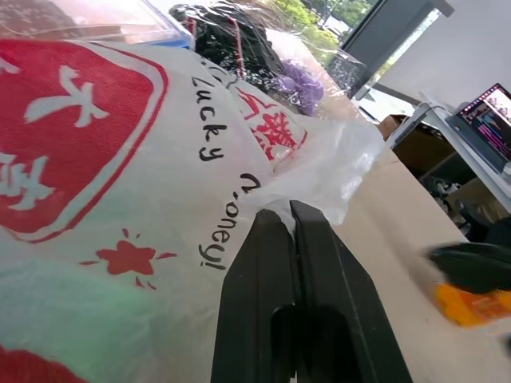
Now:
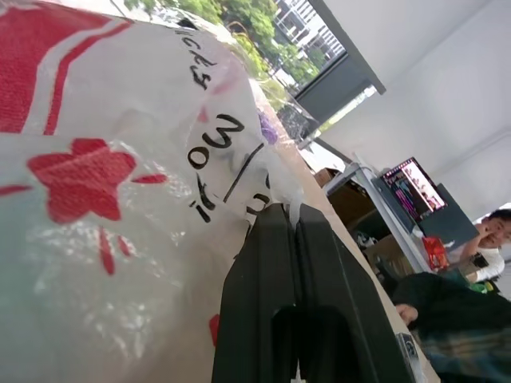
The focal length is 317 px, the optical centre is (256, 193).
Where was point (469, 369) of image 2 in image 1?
out of view
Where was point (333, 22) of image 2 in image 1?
out of view
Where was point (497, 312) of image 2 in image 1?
out of view
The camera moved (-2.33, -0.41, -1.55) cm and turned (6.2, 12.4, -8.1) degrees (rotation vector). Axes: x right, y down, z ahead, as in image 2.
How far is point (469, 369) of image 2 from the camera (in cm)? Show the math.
In image 1: out of view, so can't triangulate
Depth: about 84.1 cm
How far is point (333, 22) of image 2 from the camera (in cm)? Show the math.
In image 1: out of view, so can't triangulate
Depth: about 86.0 cm
